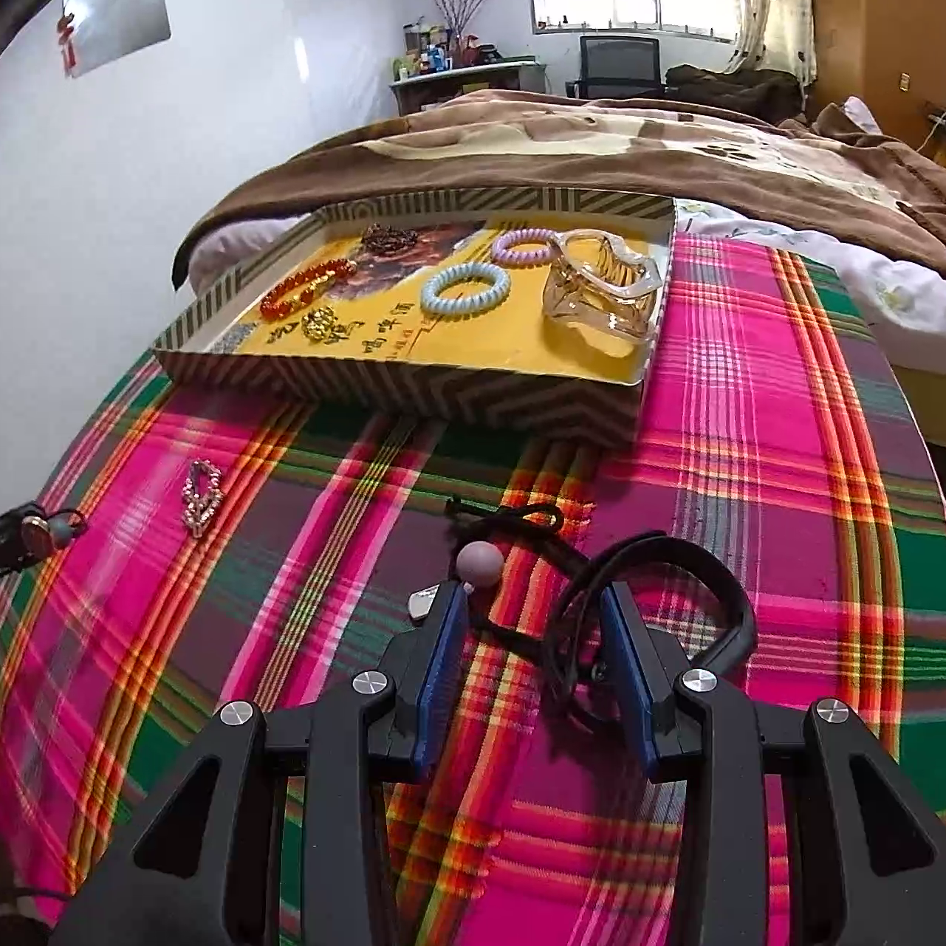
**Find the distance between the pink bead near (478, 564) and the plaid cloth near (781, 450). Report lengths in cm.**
roughly 13.1 cm

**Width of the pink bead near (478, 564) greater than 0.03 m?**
nope

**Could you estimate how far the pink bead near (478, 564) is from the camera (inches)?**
Somewhere near 5.5 in.

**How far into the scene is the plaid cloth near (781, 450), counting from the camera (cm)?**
Maybe 16.9 cm.

